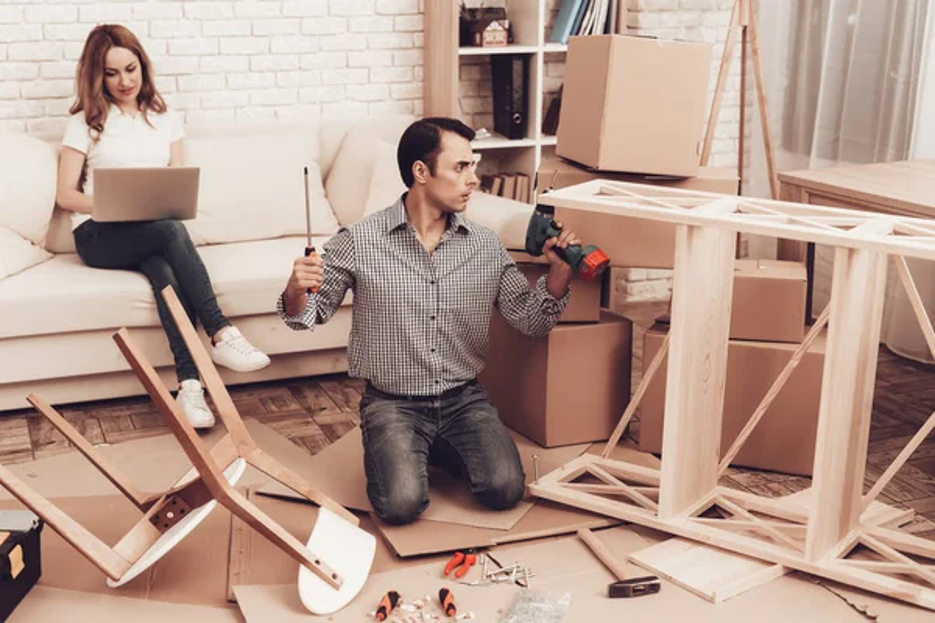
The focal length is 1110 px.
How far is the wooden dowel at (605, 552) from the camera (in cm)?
242.0
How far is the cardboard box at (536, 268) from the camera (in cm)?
294.7
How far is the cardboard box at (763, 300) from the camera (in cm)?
281.1
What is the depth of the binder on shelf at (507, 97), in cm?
427.0
